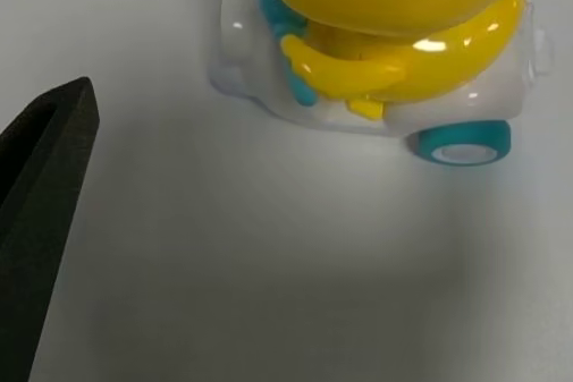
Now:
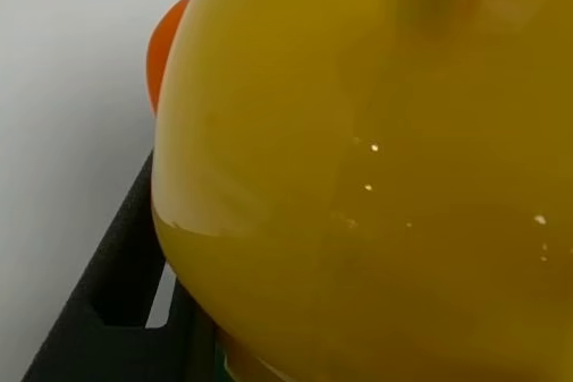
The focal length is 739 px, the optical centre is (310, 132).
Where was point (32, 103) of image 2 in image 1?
out of view
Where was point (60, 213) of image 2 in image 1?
out of view
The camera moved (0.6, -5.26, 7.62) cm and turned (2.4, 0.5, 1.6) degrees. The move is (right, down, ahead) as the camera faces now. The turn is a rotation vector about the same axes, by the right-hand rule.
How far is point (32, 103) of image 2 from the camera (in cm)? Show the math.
In image 1: out of view, so can't triangulate
Depth: about 17.8 cm
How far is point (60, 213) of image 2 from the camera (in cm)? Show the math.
In image 1: out of view, so can't triangulate
Depth: about 16.7 cm
